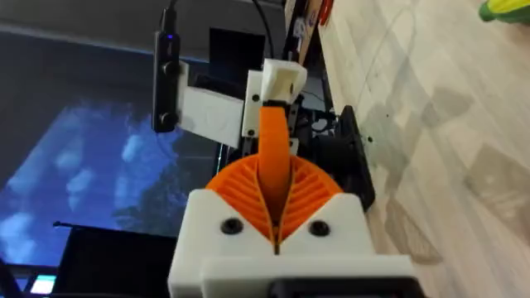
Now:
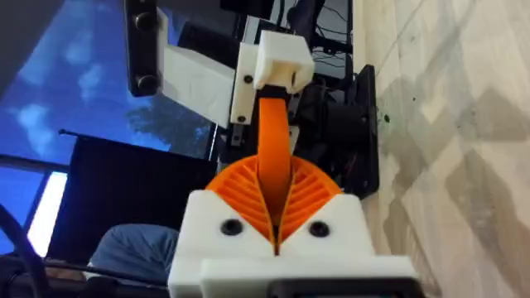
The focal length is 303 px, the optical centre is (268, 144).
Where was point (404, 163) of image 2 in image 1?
[391, 167]
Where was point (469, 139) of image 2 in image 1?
[433, 125]
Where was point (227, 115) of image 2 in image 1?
[238, 133]
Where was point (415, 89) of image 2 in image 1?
[386, 108]
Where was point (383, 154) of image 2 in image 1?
[372, 167]
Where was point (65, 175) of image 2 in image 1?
[51, 277]
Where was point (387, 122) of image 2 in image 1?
[371, 141]
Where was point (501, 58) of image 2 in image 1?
[439, 63]
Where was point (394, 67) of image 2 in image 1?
[368, 99]
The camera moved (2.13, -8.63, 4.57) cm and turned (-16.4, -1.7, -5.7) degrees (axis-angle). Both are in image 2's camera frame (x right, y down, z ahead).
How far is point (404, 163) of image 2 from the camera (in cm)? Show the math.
Match in image 1: (391, 167)
Lens distortion: small
With the camera's turn undone = (391, 167) rotated by (16.4, 1.7, 5.7) degrees = (405, 92)
Shift in y = 92 - 163 = -71 px
Pixels from centre = 92 - 144 = -52 px
Depth = (focal length * move down - pixels from centre * move ahead) / shift = (303 * (-8.63) - (-52) * 4.57) / (-71) = (-2614.89 - (-237.64)) / (-71) = -2377.25 / (-71) = 33.5 cm
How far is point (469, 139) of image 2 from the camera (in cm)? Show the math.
Match in image 1: (433, 125)
Lens distortion: small
With the camera's turn undone = (433, 125) rotated by (16.4, 1.7, 5.7) degrees = (460, 52)
Shift in y = 52 - 139 = -87 px
Pixels from centre = 52 - 144 = -92 px
Depth = (focal length * move down - pixels from centre * move ahead) / shift = (303 * (-8.63) - (-92) * 4.57) / (-87) = (-2614.89 - (-420.44)) / (-87) = -2194.45 / (-87) = 25.2 cm
